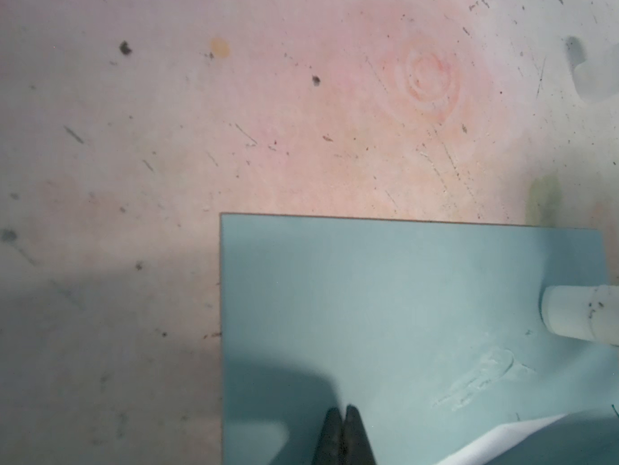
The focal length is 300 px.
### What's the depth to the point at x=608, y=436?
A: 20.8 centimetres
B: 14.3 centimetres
B: 14.3 centimetres

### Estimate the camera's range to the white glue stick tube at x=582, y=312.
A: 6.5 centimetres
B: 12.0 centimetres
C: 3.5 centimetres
B: 12.0 centimetres

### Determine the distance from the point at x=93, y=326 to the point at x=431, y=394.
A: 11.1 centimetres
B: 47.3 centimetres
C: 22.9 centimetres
A: 11.1 centimetres

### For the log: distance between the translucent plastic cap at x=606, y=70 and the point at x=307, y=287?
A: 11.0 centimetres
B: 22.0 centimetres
B: 22.0 centimetres

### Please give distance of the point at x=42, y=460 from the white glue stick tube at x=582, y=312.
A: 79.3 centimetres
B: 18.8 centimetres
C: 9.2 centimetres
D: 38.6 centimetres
B: 18.8 centimetres

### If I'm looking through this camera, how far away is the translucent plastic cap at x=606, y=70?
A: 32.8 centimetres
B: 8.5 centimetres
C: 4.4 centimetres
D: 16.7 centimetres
D: 16.7 centimetres

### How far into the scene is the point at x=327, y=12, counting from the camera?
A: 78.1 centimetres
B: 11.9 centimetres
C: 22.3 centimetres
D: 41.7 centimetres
B: 11.9 centimetres

